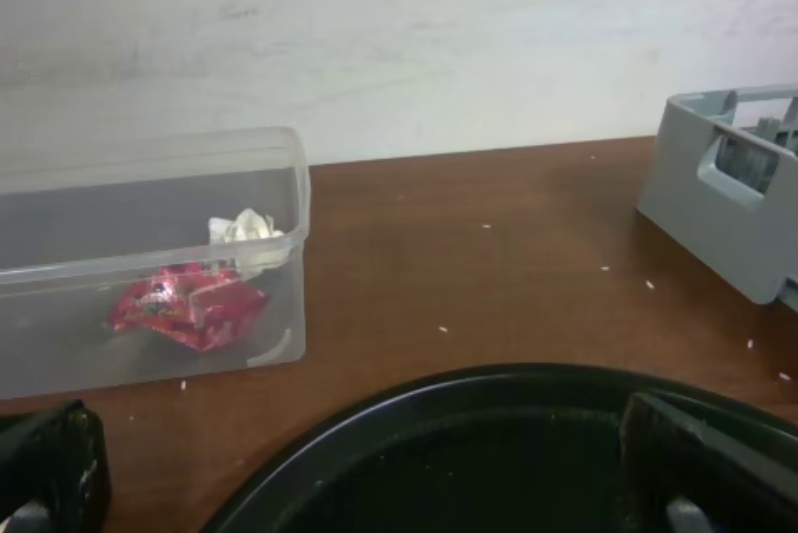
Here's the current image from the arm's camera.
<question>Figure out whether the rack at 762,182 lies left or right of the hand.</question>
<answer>right</answer>
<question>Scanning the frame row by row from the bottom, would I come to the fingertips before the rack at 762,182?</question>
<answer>yes</answer>
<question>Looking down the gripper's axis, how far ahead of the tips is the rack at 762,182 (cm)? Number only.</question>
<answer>27.9</answer>
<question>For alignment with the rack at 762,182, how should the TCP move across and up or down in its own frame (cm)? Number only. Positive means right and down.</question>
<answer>[27.7, 6.0]</answer>
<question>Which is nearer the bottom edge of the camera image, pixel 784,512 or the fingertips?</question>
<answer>pixel 784,512</answer>
